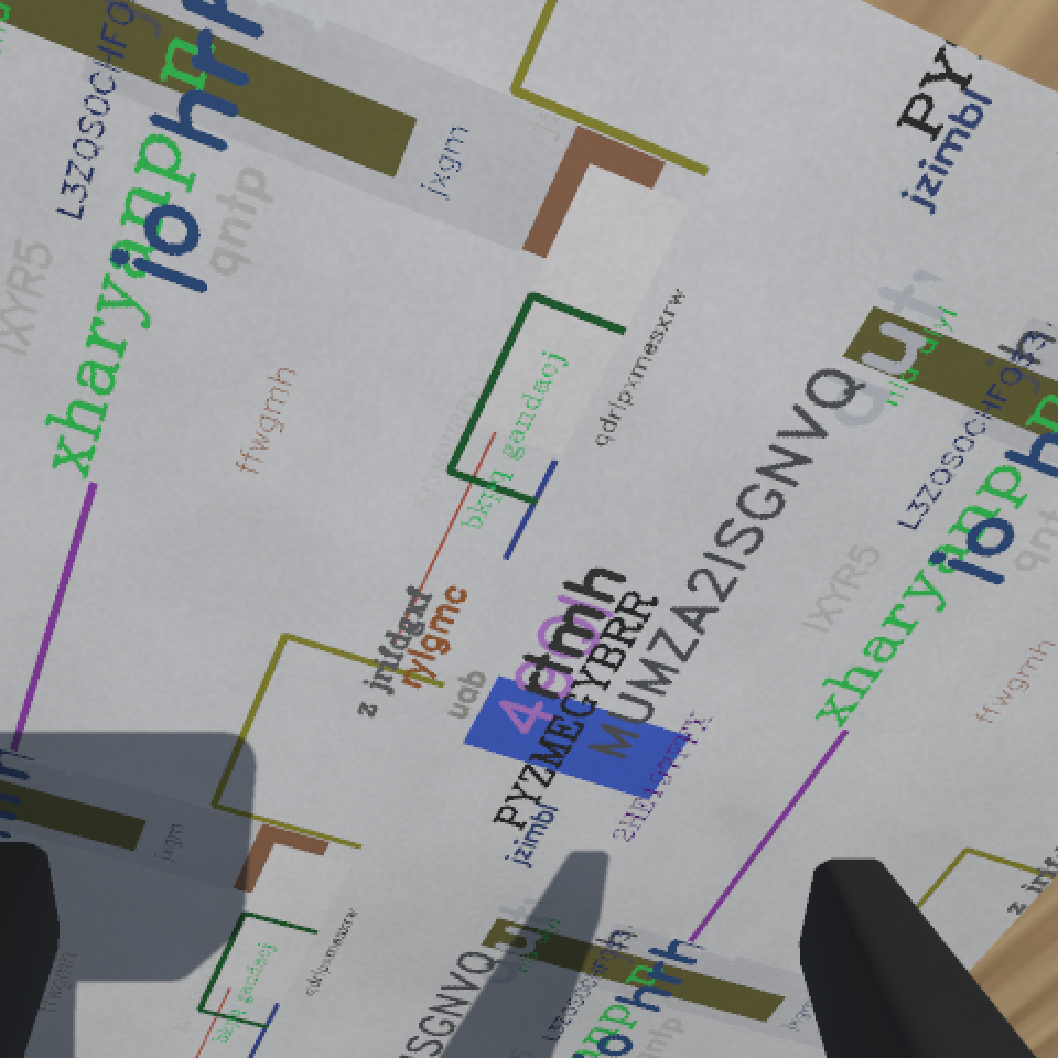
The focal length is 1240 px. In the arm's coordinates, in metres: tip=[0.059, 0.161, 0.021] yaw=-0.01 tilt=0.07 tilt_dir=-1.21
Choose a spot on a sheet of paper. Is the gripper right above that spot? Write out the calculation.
Sheet of paper: pixel (351, 505)
Spot straight below the gripper: (425, 617)
Error right in the picture ≈ -0.009 m
Error up in the picture ≈ 0.016 m
Picture right, in the arm's axes = (cos(yaw), sin(yaw)) = (cos(-0.01), sin(-0.01)) = (1.000, -0.010)
Picture up, in the arm's axes = (-sin(yaw), cos(yaw)) = (0.010, 1.000)
Move = error right × picture right + error up × picture up = -0.009 × (1.000, -0.010) + 0.016 × (0.010, 1.000) = (-0.009, 0.016) m
Target = tip + move = (0.059, 0.161) + (-0.009, 0.016) = (0.050, 0.177) m
Distance to move = √((-0.009)² + 0.016²) = 0.018 m
Lined up (within 0.02 m)? 0.018 < 0.02, so yes
